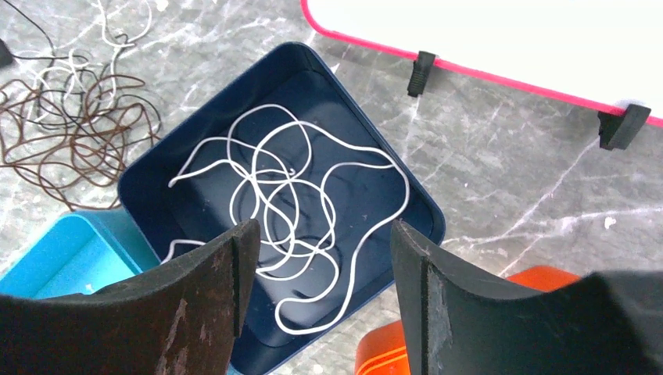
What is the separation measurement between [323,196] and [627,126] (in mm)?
229

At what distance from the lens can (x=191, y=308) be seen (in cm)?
7.9

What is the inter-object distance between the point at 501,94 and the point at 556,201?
3.87 inches

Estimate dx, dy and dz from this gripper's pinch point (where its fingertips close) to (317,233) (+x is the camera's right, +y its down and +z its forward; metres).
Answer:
(-0.011, 0.022, 0.141)

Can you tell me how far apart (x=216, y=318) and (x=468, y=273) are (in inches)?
2.74

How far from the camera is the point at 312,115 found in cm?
29.7

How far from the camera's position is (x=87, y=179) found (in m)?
0.316

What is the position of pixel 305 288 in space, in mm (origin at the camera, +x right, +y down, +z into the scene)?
(-28, 87, 289)

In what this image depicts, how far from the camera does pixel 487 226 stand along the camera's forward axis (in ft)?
0.915

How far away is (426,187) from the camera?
0.937 feet

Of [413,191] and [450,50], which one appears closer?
[450,50]

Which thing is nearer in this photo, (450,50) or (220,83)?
(450,50)

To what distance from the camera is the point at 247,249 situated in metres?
0.127

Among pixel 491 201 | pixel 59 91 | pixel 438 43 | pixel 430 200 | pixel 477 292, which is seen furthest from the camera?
pixel 59 91

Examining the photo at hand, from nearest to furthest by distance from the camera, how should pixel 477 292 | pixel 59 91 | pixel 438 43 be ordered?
1. pixel 477 292
2. pixel 438 43
3. pixel 59 91

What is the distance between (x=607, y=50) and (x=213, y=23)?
0.313 metres

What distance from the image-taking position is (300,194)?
293mm

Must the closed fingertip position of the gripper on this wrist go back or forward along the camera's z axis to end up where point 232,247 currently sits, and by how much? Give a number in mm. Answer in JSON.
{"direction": "back", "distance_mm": 38}

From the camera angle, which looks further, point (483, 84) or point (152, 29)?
point (152, 29)

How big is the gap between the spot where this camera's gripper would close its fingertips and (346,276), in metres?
0.148

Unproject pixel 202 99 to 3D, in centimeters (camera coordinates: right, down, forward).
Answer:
(-12.5, -7.9, 31.1)

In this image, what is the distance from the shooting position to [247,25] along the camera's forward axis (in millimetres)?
310

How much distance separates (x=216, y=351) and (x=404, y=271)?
0.206ft

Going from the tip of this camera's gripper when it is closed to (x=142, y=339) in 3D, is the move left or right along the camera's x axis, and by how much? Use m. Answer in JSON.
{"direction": "left", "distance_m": 0.029}

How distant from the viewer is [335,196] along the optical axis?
11.44 inches

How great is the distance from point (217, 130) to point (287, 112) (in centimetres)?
6.2

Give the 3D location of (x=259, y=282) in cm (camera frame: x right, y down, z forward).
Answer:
(-6.7, 8.3, 29.3)
